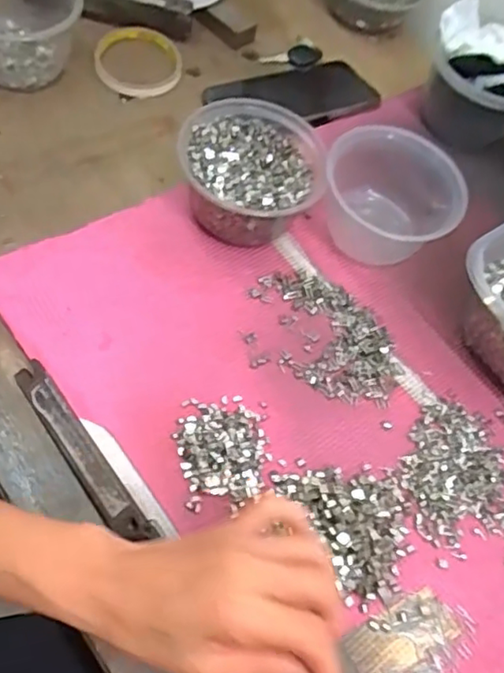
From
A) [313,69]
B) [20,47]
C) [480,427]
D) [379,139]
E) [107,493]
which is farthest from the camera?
[313,69]

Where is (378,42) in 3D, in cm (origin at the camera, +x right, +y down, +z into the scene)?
(13.4, -30.8, 72.7)

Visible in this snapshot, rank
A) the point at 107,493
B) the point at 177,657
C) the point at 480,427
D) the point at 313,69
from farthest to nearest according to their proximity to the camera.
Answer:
the point at 313,69 > the point at 480,427 > the point at 107,493 > the point at 177,657

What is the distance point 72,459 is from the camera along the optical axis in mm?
384

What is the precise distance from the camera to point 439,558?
0.399 m

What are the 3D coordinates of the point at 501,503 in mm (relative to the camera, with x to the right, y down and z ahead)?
(175, 120, 428)

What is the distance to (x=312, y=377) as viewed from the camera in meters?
0.457

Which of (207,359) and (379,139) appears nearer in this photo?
(207,359)

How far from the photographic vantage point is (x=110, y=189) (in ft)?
1.732

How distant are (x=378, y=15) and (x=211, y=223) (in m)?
0.364

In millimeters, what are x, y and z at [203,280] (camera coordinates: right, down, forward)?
(-40, -41, 490)

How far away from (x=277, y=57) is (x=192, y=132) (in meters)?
0.228

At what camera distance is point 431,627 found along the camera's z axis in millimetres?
372

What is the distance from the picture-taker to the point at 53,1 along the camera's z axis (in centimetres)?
62.3

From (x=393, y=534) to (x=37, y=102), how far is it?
1.569 ft

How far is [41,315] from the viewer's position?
44.2cm

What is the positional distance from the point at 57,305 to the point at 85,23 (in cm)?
33.4

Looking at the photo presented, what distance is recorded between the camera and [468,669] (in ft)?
1.189

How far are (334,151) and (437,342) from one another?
16.9 cm

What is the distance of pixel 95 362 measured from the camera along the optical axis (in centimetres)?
42.9

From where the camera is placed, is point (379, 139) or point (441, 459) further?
point (379, 139)

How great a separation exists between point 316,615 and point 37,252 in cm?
33.8

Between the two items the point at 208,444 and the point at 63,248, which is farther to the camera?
the point at 63,248
